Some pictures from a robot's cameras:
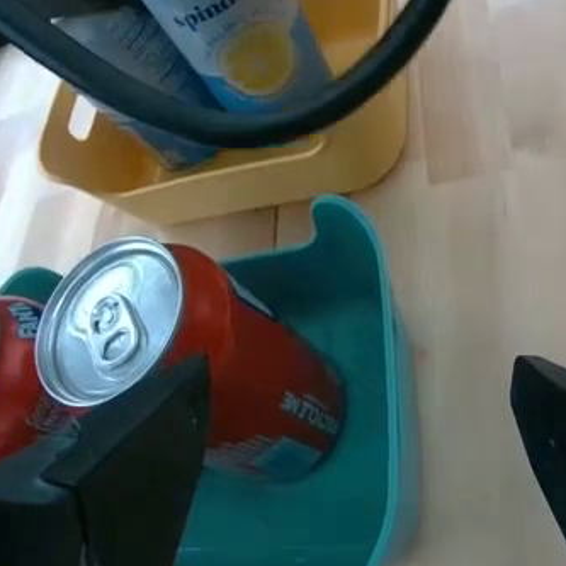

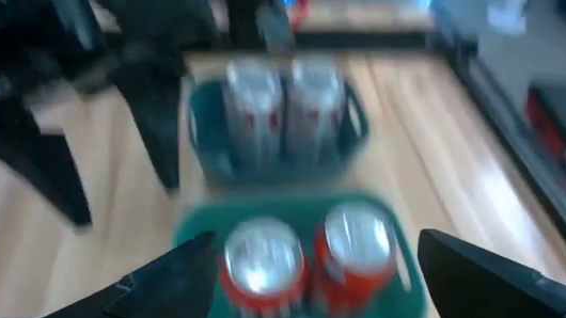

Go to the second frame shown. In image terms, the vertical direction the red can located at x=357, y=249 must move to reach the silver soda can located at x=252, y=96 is up.
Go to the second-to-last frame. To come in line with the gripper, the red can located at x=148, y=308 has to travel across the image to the right.
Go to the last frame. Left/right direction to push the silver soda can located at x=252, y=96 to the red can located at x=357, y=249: right.
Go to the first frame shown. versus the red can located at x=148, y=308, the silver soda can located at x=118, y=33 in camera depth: farther
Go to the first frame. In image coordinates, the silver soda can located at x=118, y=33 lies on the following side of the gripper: left.
